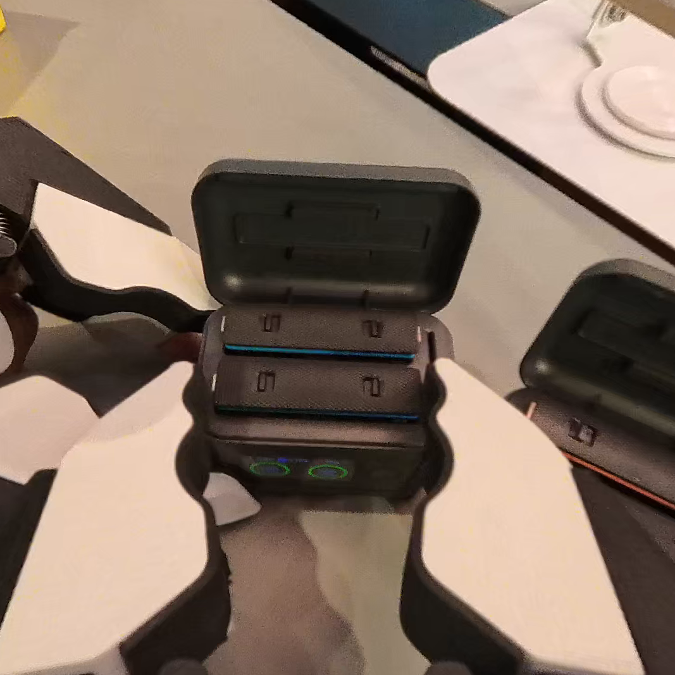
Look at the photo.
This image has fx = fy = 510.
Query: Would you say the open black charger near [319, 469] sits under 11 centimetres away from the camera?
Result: No
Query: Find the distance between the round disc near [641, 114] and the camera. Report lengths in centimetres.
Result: Roughly 29.7 centimetres from the viewpoint.
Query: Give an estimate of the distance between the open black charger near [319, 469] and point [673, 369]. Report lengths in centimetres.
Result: About 9.7 centimetres.
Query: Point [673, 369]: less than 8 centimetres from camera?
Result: No
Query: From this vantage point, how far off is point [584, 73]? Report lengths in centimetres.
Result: That's 33.2 centimetres.
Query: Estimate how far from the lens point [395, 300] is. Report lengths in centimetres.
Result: 16.8 centimetres, roughly.
